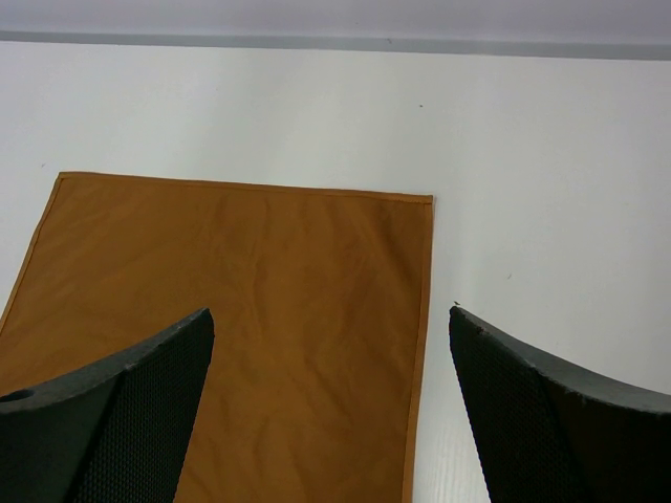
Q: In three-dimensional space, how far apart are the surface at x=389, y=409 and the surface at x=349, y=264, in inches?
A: Approximately 5.8 inches.
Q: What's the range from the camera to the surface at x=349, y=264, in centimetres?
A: About 43.0 centimetres.
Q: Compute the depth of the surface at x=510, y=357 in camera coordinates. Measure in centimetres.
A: The camera is 9.7 centimetres from the surface at x=510, y=357.
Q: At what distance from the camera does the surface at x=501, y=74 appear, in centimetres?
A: Its depth is about 47.3 centimetres.
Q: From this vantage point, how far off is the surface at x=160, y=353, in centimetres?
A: Depth: 10.4 centimetres.
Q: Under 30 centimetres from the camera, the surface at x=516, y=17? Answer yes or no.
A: no
